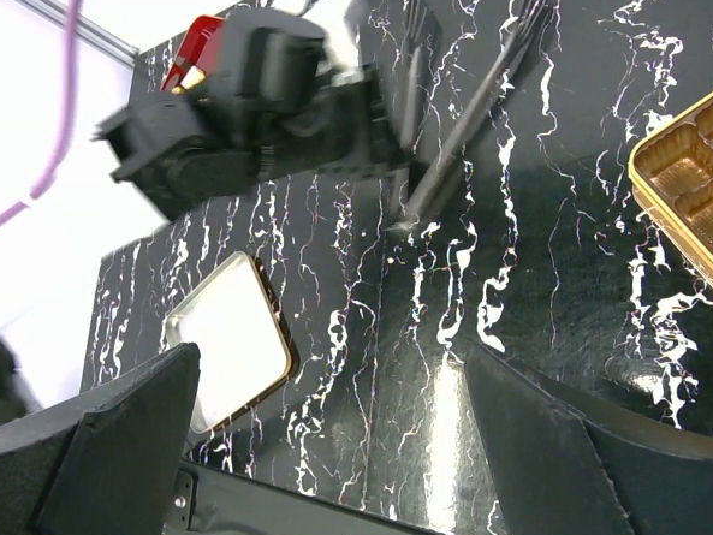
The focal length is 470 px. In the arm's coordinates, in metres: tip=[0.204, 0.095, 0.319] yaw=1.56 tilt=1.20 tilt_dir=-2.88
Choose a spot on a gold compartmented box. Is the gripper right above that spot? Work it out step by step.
Gold compartmented box: at (672, 166)
Spot straight below the gripper: (546, 384)
Error right in the image ≈ 0.113 m
Error up in the image ≈ 0.162 m
Image right, in the arm's axes = (cos(yaw), sin(yaw)) = (cos(1.56), sin(1.56)) = (0.011, 1.000)
Image up, in the arm's axes = (-sin(yaw), cos(yaw)) = (-1.000, 0.011)
Move = error right × image right + error up × image up = 0.113 × (0.011, 1.000) + 0.162 × (-1.000, 0.011) = (-0.161, 0.115) m
Goal = tip + move = (0.204, 0.095) + (-0.161, 0.115) = (0.043, 0.210) m
Length of the move = √((-0.161)² + 0.115²) = 0.198 m
Lined up (within 0.02 m)? 0.198 ≥ 0.02, so no
